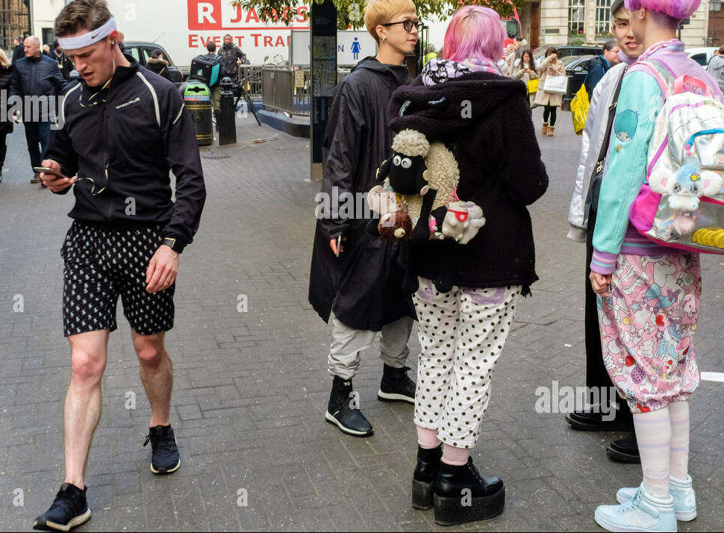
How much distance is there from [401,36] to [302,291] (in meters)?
3.37

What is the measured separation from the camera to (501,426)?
475 cm

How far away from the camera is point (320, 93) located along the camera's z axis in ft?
42.1

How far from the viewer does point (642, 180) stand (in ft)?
11.1

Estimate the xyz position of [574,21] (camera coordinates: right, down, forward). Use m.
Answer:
(10.81, -12.49, 47.83)

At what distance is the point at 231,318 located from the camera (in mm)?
6658

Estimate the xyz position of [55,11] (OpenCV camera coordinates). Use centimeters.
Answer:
(-1254, -1043, 3828)

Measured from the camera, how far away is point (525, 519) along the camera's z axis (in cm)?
381

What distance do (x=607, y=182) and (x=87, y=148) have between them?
208 cm

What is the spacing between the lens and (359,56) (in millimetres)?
14475

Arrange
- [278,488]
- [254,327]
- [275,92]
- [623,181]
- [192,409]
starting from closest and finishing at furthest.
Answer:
[623,181] → [278,488] → [192,409] → [254,327] → [275,92]

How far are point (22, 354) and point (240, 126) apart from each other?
15.9m

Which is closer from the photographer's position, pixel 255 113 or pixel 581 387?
pixel 581 387

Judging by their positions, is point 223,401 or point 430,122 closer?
point 430,122

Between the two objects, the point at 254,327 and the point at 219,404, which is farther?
the point at 254,327

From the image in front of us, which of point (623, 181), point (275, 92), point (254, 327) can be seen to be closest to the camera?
point (623, 181)

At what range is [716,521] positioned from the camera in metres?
3.77

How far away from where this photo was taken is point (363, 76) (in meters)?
4.37

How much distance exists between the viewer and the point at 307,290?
7.52m

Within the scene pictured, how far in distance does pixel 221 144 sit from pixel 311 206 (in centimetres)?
709

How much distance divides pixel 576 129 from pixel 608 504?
4.35m

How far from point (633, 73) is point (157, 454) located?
2.57 metres

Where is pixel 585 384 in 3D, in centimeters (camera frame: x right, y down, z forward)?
(122, 64, 516)
